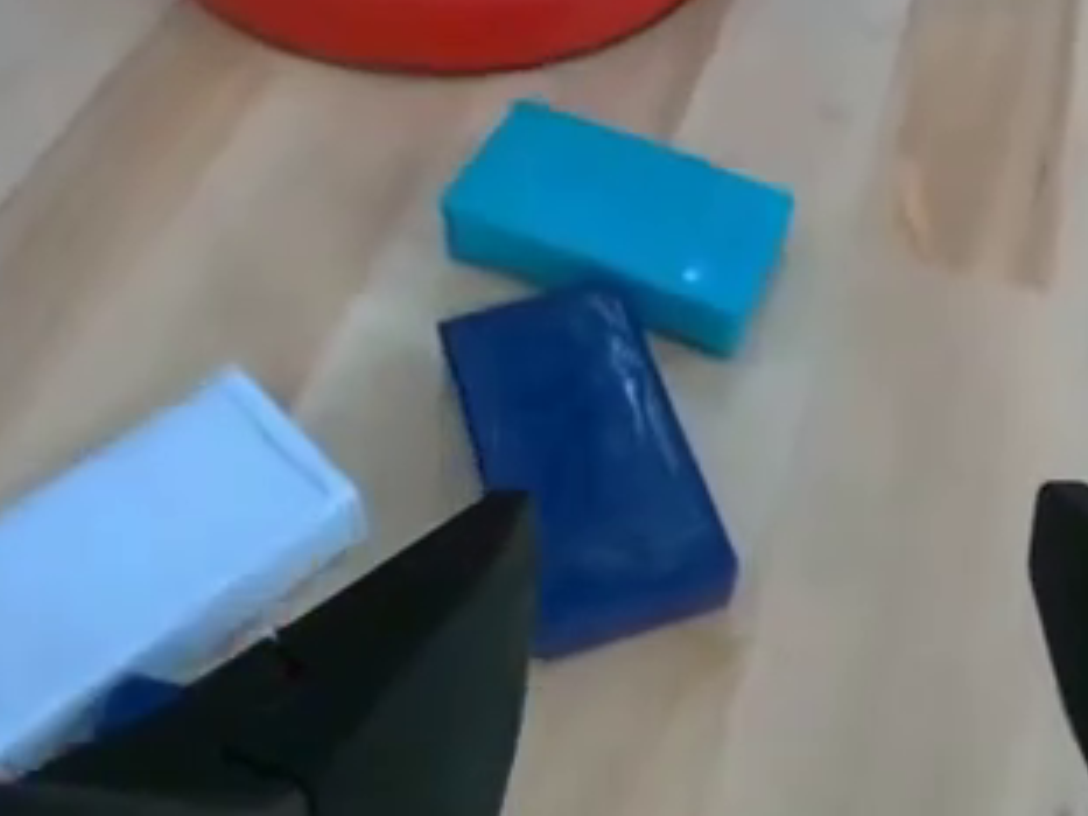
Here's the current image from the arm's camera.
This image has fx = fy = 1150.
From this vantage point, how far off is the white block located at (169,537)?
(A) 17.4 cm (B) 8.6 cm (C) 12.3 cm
A
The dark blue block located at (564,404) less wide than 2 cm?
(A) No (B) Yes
A
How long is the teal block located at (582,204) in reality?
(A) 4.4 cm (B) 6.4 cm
B
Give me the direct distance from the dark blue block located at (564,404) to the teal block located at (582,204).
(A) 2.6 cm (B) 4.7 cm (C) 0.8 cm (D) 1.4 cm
B
